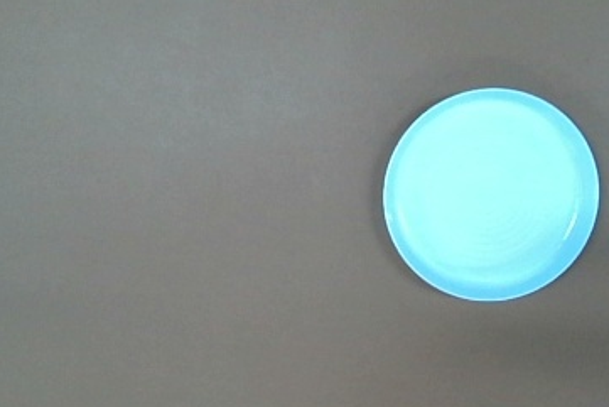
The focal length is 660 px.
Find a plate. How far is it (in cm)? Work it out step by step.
Position in the image: (491, 176)
Edges: (383, 194), (598, 194)
Size in the image = 598 - 383 = 215 px
Real size ≈ 18.6 cm
Distance from the camera = focal length × real size / size in the image = 660 × 18.6 / 215 = 57.1 cm
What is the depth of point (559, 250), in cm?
57.9
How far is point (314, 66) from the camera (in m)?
0.585
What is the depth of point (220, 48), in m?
0.591
